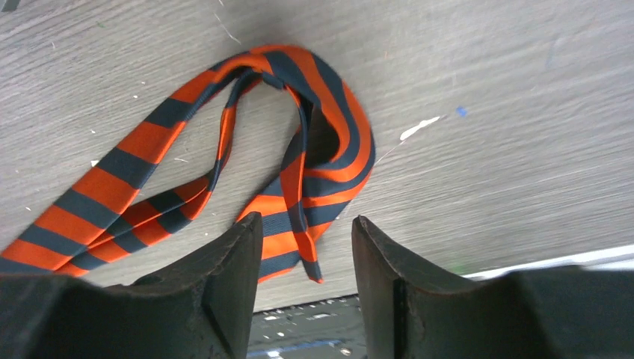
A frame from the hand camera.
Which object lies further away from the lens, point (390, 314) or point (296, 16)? point (296, 16)
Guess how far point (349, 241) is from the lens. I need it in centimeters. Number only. 27.0
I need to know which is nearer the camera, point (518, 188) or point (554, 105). point (554, 105)
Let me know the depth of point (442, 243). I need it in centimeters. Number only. 26.9
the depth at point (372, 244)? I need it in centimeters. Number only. 10.4
